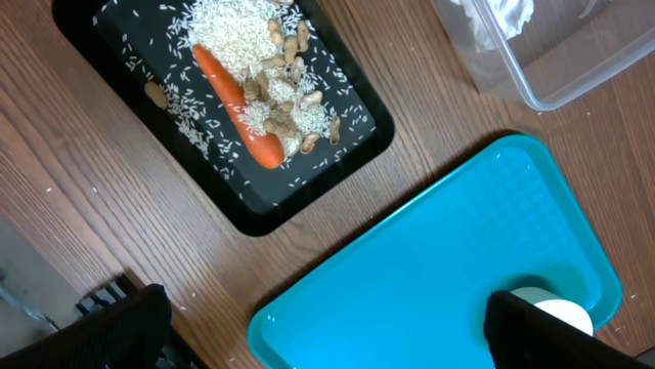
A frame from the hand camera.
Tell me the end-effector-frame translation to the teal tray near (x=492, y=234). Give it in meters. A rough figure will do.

Right 0.20 m / down 0.16 m / forward 0.26 m.

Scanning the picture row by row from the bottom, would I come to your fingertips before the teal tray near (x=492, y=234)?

Yes.

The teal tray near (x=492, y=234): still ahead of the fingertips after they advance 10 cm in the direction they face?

Yes.

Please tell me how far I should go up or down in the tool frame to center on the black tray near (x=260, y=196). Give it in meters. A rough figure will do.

Down 0.10 m.

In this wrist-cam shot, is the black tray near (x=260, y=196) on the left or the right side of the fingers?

Left.

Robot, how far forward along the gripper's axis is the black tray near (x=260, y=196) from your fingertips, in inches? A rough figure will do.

Roughly 10 in.

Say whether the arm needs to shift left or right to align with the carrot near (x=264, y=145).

Left.

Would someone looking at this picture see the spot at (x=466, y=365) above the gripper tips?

No.

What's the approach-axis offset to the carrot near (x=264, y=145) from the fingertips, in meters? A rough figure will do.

Roughly 0.24 m.

